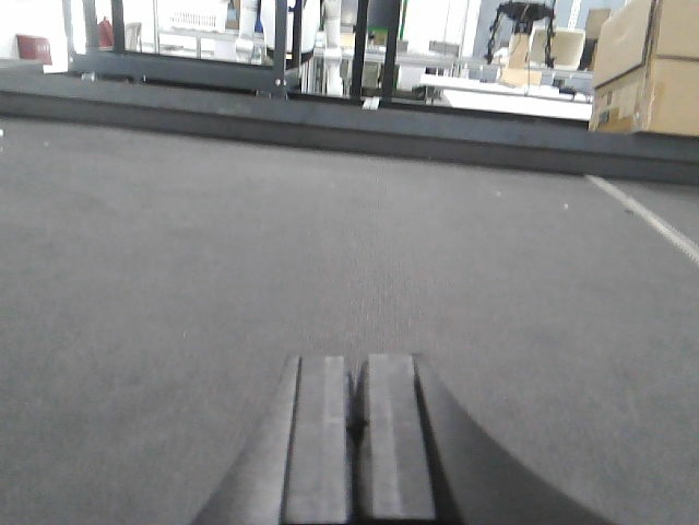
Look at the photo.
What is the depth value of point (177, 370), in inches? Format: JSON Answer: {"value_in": 14.1}
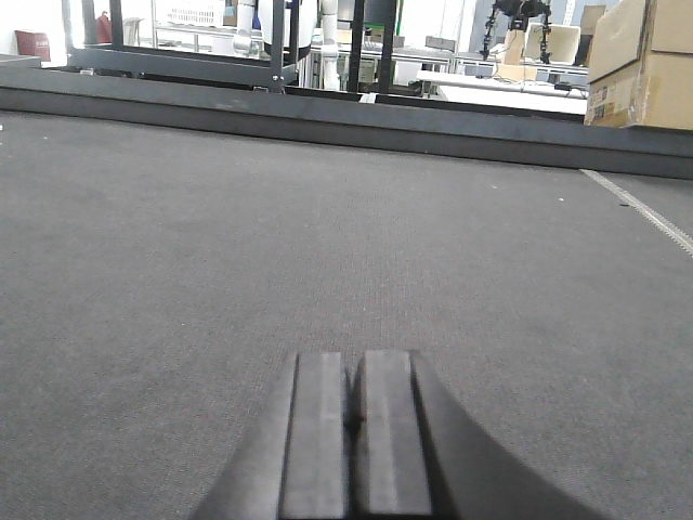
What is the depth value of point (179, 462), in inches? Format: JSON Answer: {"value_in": 11.0}
